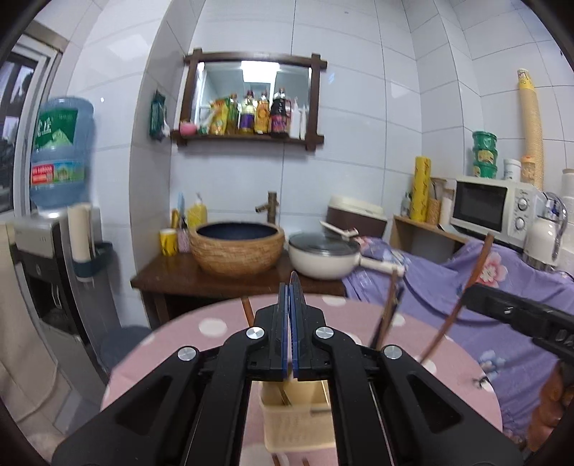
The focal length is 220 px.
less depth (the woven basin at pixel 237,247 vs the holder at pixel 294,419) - the holder
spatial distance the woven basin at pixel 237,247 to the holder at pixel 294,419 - 584 mm
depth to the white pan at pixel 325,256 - 744 mm
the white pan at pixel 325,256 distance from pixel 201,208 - 646 mm
